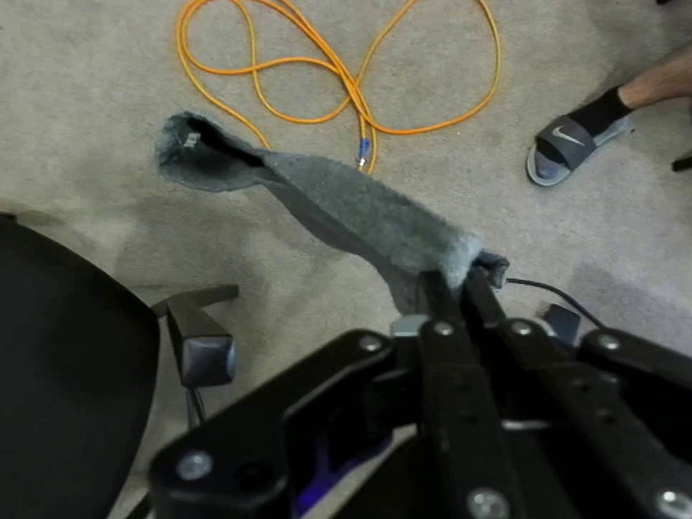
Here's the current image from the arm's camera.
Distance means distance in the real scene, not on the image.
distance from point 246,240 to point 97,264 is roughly 0.34 meters
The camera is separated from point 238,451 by 0.09 meters.
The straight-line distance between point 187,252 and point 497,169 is 0.78 meters.
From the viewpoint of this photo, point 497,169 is 1.31 meters away.
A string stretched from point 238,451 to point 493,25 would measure 1.45 meters.
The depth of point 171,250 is 1.24 meters.
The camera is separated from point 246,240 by 1.26 meters.
